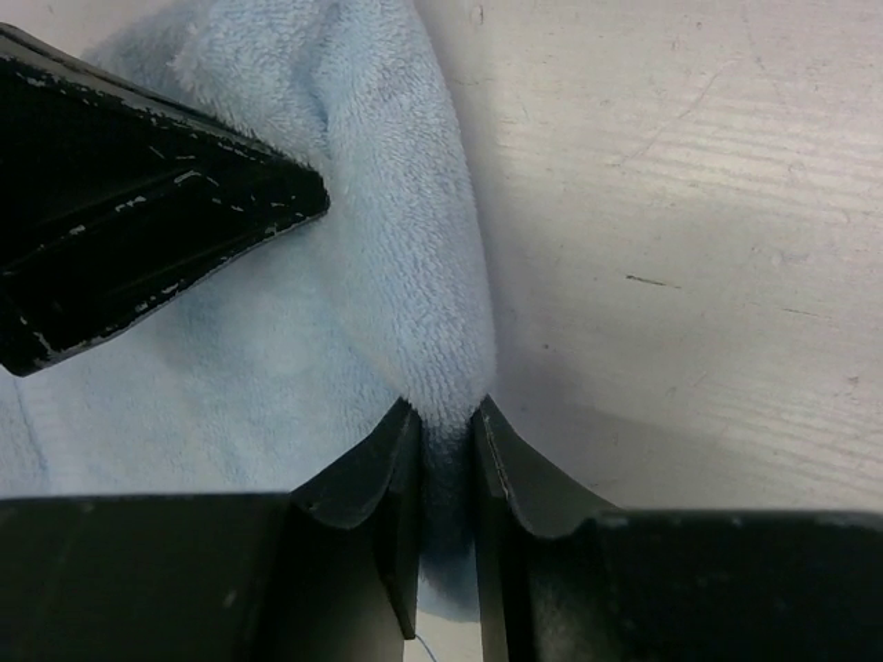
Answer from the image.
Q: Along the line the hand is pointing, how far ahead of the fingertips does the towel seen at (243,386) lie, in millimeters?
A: 18 mm.
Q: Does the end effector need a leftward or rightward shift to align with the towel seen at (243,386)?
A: Left.
